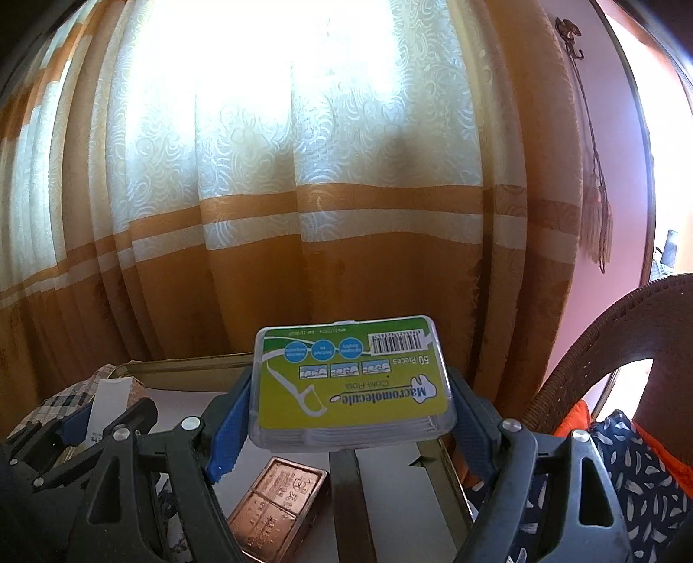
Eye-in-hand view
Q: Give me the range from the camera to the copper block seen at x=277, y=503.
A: 4.5 in
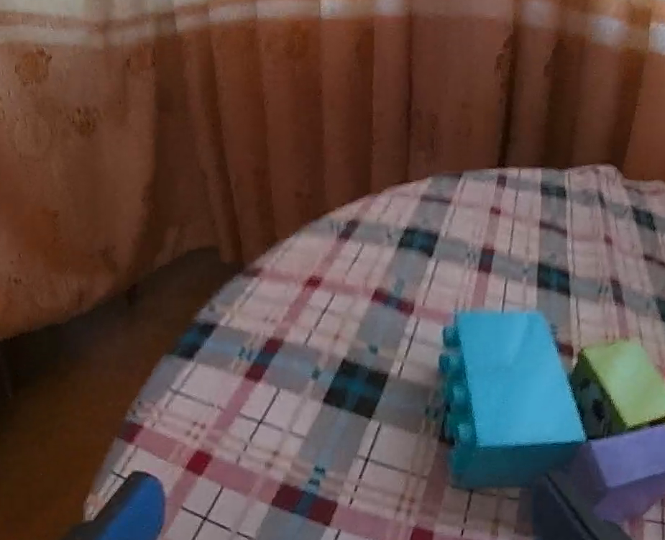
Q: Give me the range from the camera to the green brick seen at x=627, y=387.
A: 5.1 in
